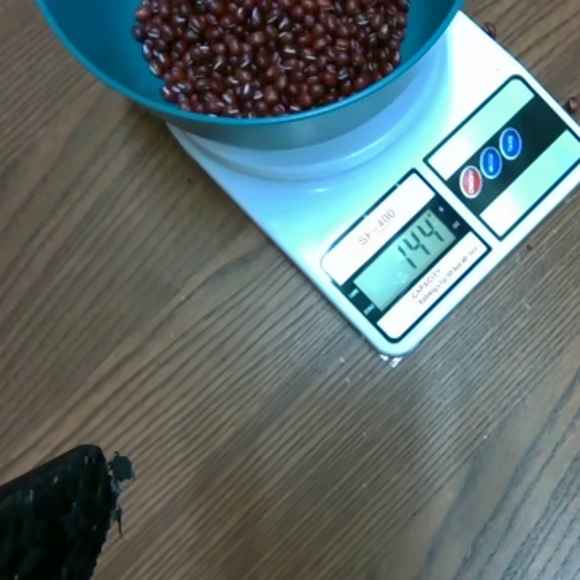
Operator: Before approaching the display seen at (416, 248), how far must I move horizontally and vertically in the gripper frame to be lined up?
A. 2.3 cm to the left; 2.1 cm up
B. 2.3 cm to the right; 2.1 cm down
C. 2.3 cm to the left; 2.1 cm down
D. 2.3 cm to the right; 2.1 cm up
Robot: B
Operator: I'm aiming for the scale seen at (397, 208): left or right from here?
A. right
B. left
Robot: A
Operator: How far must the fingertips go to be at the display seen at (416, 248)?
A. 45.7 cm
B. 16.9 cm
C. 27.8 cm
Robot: B
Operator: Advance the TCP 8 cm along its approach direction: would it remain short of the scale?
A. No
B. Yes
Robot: B
